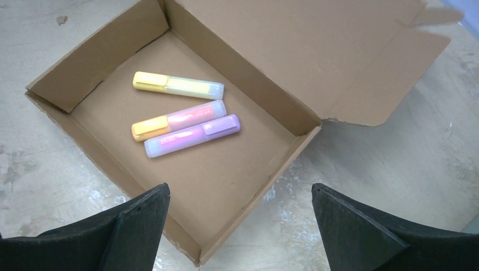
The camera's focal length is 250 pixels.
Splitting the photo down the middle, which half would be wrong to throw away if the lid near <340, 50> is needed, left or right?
Right

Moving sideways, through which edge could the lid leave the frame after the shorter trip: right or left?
Right

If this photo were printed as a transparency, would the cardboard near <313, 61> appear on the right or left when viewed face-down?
Left

